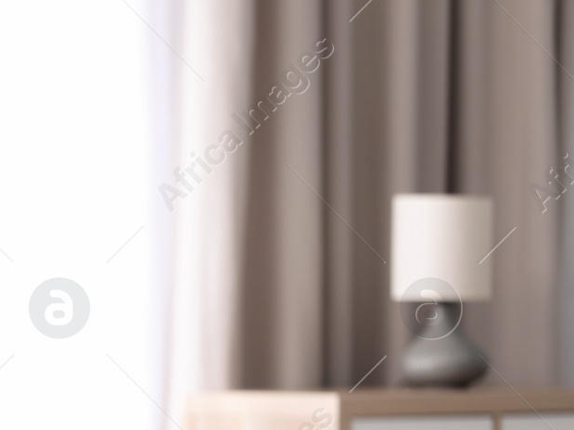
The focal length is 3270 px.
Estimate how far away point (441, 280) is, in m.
5.404
